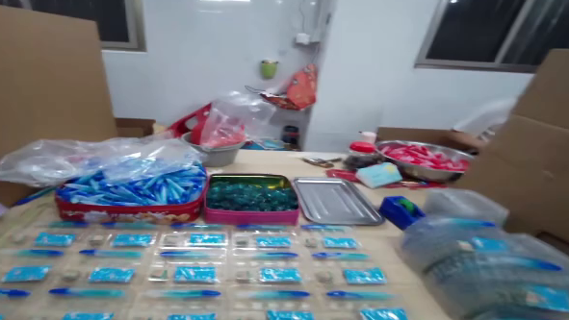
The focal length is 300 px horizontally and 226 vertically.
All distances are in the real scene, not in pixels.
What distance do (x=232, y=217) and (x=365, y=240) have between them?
32.2cm

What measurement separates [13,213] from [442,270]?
3.203 feet

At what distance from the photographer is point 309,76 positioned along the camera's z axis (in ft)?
6.09

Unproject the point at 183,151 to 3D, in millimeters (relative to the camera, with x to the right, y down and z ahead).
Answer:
(-326, -36, 913)

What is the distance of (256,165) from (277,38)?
1.36 metres

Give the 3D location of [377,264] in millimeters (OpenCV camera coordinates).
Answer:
(187, 291, 663)

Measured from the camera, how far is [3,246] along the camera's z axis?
53.7cm

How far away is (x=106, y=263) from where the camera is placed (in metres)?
0.54

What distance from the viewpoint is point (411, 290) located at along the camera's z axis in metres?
0.61

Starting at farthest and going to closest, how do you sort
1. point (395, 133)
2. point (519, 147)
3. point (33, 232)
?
point (395, 133) > point (519, 147) > point (33, 232)

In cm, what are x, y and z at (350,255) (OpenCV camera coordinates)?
(13.5, 27.4, 67.7)

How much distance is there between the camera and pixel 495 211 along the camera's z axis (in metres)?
0.81

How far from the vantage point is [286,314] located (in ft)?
1.60

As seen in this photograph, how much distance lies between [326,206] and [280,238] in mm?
250

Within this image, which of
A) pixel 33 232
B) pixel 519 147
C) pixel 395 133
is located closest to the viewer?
pixel 33 232

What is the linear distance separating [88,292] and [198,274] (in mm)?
191

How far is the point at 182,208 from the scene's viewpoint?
71.0 centimetres

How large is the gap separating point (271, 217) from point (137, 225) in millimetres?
327

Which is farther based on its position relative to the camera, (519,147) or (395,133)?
(395,133)

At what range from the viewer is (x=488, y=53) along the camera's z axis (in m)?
2.43

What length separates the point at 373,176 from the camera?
1082mm

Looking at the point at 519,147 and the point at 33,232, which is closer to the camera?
the point at 33,232
